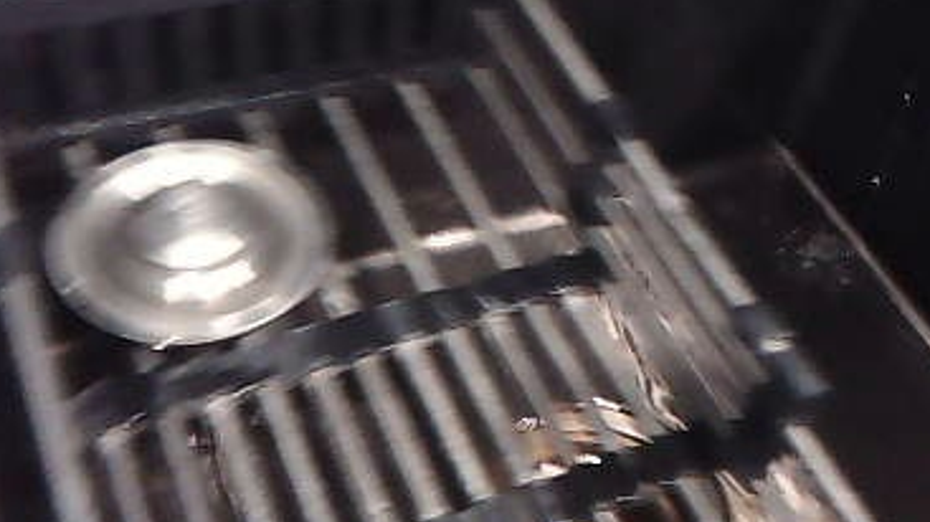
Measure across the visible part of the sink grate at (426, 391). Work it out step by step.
True size ~ 19.6 cm
Endpoints: (55, 494), (753, 301)
Size in the image = sqrt((753 - 55)**2 + (494 - 301)**2) = 724 px
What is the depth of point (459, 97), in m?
0.487
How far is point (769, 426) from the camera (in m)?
0.350
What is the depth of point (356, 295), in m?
0.405
